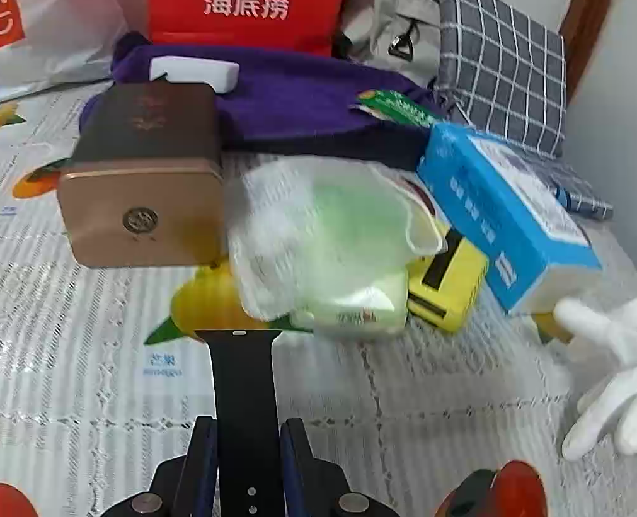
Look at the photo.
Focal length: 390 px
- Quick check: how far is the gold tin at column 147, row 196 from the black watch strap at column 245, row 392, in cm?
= 10.3
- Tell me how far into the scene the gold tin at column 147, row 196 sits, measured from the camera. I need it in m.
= 0.167
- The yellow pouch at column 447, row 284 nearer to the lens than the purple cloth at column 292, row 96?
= Yes
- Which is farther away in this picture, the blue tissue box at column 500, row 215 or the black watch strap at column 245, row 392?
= blue tissue box
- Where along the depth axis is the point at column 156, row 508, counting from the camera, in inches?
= 2.5
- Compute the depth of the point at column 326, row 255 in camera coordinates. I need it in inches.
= 7.3
